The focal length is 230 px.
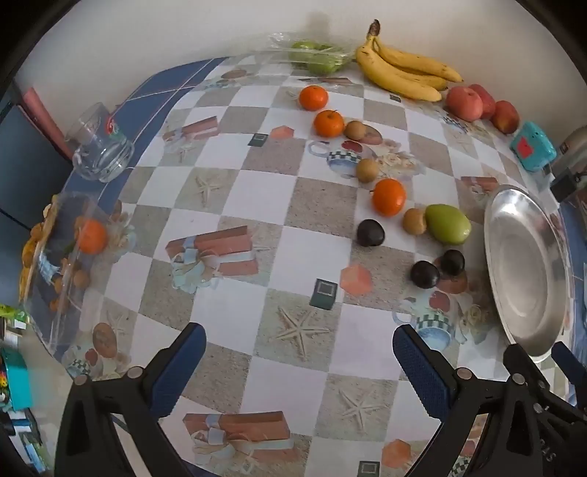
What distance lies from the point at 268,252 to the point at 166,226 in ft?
0.41

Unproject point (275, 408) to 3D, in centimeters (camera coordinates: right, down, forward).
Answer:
(-1.9, 12.9, 16.3)

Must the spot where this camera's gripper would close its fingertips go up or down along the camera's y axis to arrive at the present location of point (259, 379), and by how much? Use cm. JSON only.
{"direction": "down", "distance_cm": 6.9}

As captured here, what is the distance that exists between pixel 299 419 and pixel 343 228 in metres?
0.18

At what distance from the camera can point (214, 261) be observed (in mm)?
205

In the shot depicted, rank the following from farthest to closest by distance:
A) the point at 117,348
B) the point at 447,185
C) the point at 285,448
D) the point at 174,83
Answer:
the point at 174,83
the point at 447,185
the point at 117,348
the point at 285,448

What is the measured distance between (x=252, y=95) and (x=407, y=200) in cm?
27.7

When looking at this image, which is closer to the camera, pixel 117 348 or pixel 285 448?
pixel 285 448

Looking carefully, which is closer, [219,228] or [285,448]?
[285,448]

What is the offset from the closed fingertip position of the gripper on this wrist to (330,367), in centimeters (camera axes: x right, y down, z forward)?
(2.8, 5.7, 4.3)

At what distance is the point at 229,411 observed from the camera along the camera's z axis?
16.1cm

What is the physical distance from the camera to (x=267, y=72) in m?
0.32

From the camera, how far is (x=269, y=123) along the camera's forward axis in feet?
0.86

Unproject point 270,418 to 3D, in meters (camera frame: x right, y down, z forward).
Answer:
(-0.023, 0.139, 0.159)

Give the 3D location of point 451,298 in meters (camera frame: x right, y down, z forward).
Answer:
(0.155, 0.040, 0.187)

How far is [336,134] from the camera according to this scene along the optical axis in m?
0.24

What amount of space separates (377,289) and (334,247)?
0.181ft

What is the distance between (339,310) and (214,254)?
127 millimetres

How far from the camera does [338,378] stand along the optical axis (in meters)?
0.17

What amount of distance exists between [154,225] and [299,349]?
0.676 feet

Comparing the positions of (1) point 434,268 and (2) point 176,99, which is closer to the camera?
(1) point 434,268

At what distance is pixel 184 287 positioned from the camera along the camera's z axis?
198 mm

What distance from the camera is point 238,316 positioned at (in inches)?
7.47

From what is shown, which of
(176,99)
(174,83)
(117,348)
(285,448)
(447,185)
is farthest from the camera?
(174,83)

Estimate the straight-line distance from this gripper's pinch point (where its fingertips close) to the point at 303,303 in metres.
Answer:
0.06

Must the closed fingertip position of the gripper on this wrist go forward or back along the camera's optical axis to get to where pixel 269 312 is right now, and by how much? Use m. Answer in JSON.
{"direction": "forward", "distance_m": 0.060}

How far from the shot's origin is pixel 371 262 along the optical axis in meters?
0.20
